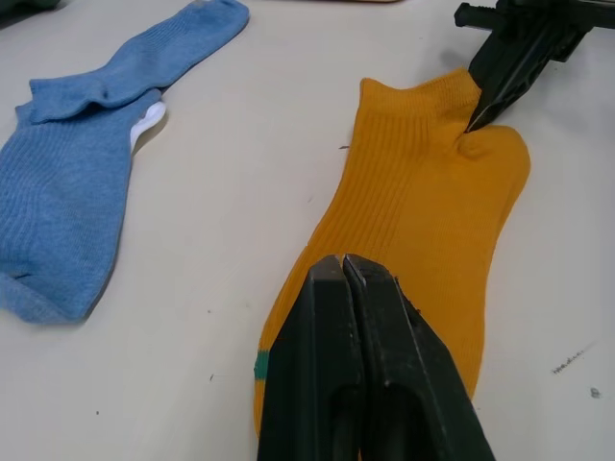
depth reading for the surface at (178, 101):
11.0 inches
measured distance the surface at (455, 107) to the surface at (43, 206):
9.2 inches
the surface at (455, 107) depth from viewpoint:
8.4 inches
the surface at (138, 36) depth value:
12.8 inches
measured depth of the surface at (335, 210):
7.1 inches
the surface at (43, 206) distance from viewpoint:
8.0 inches
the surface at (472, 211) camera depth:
6.8 inches
